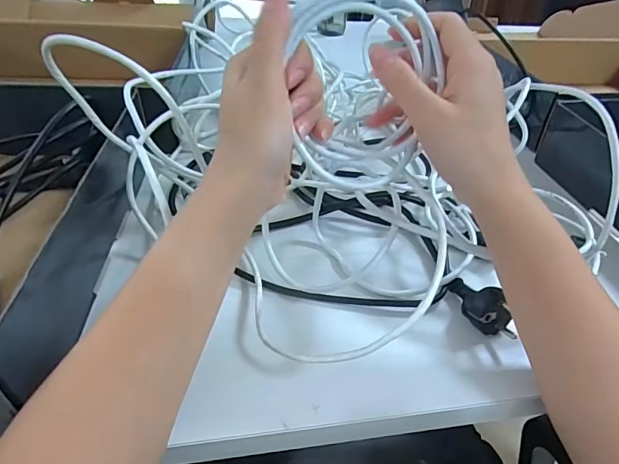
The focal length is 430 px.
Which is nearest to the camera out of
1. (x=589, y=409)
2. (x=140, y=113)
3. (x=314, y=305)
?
(x=589, y=409)

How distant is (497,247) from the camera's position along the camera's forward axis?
26.2 cm

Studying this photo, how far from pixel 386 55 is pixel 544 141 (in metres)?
0.360

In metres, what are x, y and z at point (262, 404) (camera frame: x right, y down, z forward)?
(-0.030, 0.110, 0.274)

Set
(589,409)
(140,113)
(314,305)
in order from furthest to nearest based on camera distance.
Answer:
(140,113) → (314,305) → (589,409)

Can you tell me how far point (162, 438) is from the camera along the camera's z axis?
235 millimetres

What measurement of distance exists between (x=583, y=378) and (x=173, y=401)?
0.237 metres

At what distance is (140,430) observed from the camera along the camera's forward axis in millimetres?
219

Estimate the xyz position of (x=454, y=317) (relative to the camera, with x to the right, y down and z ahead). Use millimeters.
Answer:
(114, 67, 331)

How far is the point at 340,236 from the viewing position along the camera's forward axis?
0.407 m

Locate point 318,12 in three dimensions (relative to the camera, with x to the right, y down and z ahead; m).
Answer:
(0.006, -0.124, 0.252)

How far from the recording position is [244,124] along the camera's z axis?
0.239 metres

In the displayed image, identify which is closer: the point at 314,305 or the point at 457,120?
the point at 457,120

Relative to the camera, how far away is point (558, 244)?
246mm

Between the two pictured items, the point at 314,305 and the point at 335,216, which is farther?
the point at 335,216

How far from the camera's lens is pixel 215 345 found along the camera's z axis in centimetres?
30.6

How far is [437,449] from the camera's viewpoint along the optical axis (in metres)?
0.396

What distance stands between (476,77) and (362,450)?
0.311 m

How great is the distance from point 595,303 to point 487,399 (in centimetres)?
9.6

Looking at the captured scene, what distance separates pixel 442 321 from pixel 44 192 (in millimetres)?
377

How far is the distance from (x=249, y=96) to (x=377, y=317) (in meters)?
0.189

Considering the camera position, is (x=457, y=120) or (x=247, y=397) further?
(x=247, y=397)

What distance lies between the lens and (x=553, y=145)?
526 millimetres
